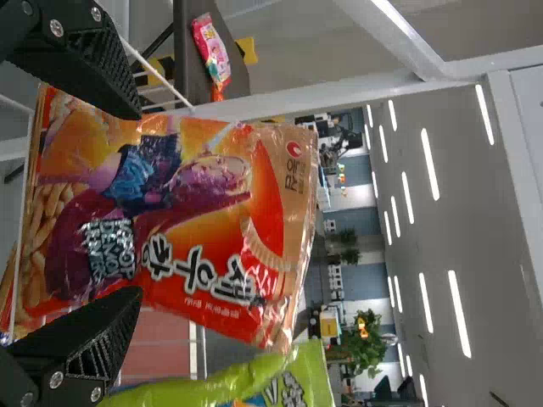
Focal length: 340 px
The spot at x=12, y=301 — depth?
0.221 metres from the camera.
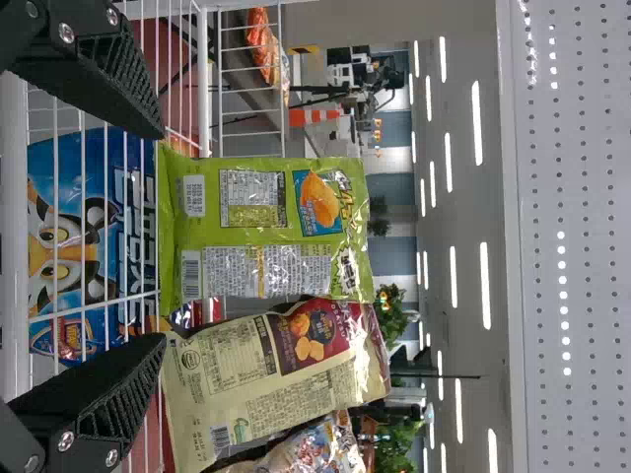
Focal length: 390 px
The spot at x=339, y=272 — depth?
0.406 metres from the camera.
